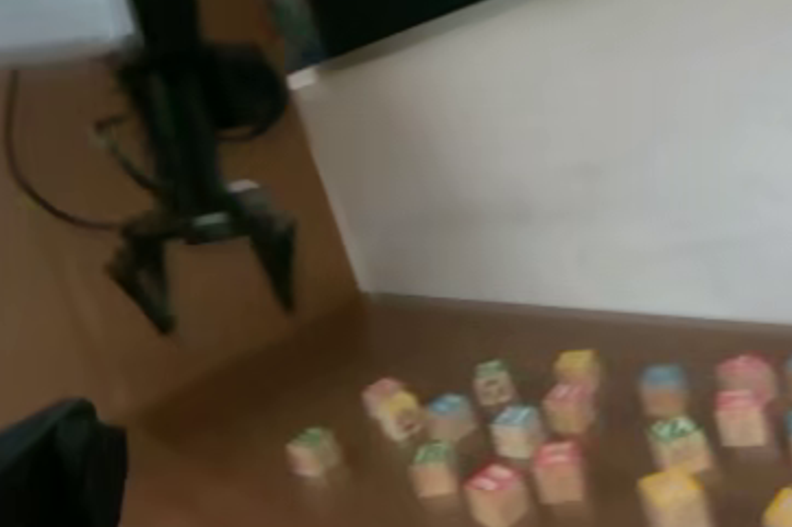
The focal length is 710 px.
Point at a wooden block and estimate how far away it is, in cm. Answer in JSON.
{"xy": [670, 490], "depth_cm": 44.3}
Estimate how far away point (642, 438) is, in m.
0.562
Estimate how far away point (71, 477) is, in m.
0.084
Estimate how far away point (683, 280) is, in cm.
75.3
